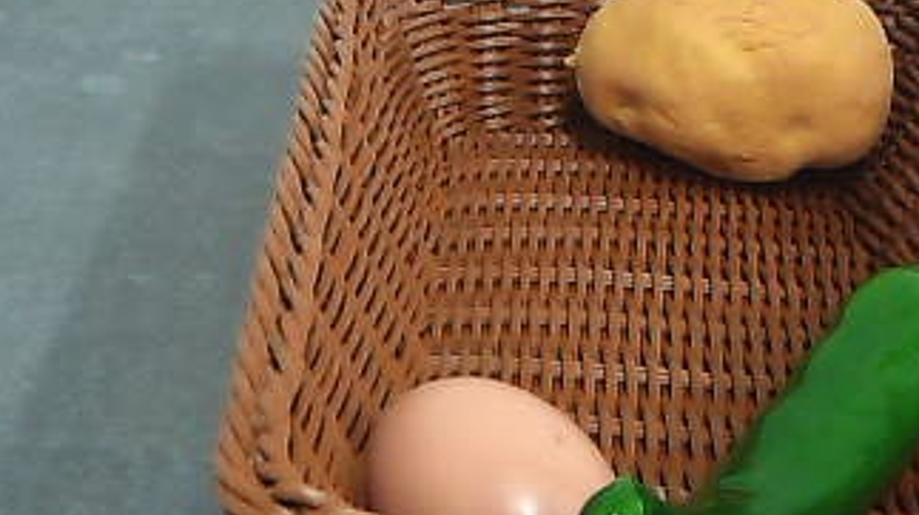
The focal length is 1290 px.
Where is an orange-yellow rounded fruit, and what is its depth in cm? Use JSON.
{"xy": [732, 66], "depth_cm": 37.0}
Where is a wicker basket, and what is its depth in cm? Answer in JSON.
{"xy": [385, 166], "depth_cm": 35.2}
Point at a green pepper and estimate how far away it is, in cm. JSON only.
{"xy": [826, 422], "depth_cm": 27.2}
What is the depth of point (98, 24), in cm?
52.3
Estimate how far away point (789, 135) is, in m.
0.381
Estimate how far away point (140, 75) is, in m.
0.483
